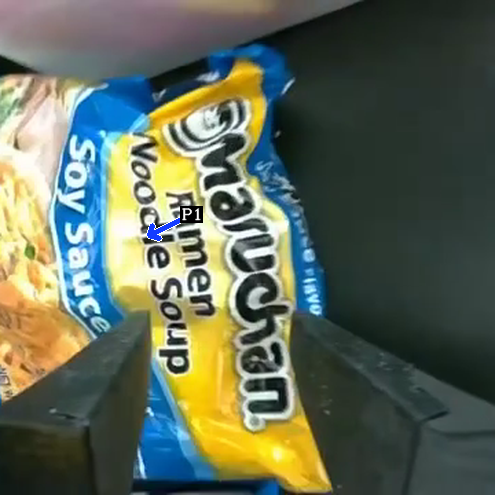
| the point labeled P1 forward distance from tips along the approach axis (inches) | 0.5 |
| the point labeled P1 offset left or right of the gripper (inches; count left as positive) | 0.7 |
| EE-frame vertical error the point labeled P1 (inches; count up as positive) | 0.8 |
